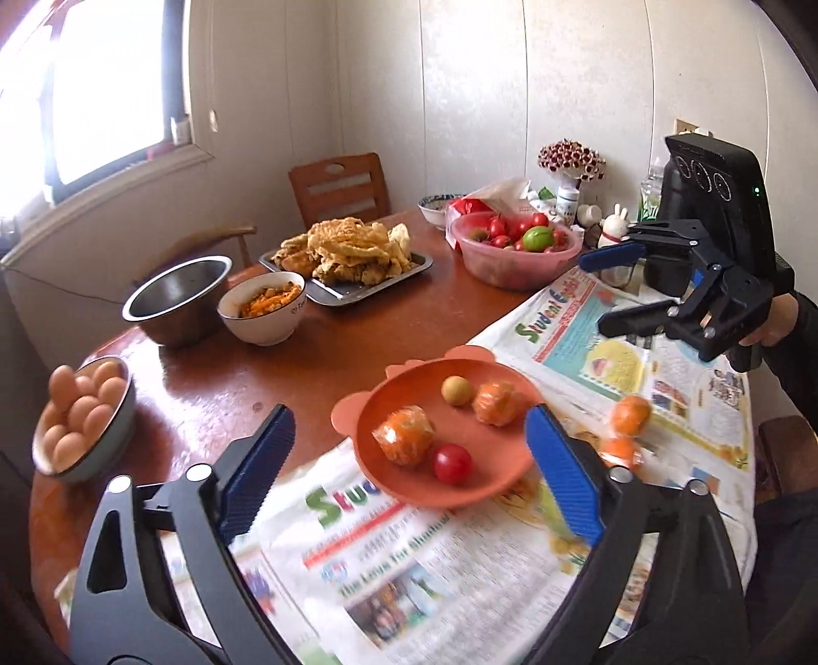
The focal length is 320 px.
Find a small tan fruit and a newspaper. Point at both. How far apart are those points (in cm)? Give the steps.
Small tan fruit: pixel (456, 390), depth ≈ 26.3 cm
Newspaper: pixel (450, 568), depth ≈ 15.6 cm
Gap across the image ≈ 10.0 cm
Depth gap = 26.3 - 15.6 = 10.7 cm
Straight-line distance = sqrt(gap across the image^2 + depth gap^2) = sqrt(10.0^2 + 10.7^2) = 14.6 cm
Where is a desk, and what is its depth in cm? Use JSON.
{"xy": [230, 389], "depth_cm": 29.8}
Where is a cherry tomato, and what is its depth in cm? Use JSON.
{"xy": [451, 463], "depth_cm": 20.1}
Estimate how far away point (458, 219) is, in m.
0.505
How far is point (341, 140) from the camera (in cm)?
125.3
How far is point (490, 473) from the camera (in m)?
0.213
